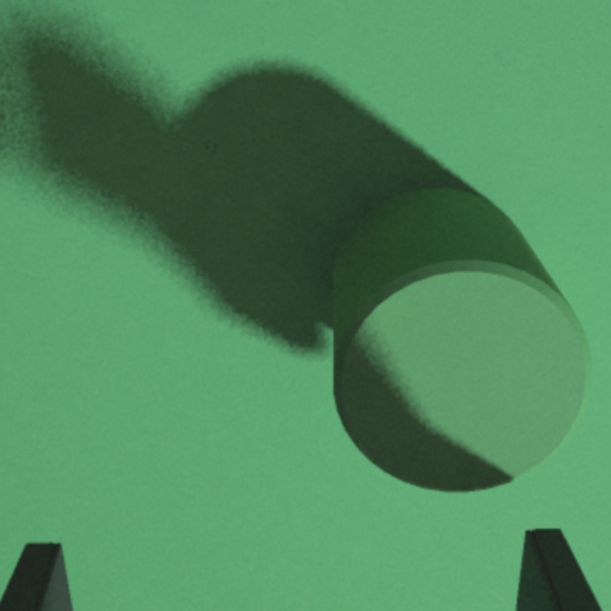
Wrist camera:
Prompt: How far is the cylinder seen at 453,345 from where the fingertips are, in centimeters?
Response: 4.8 centimeters from the fingertips.

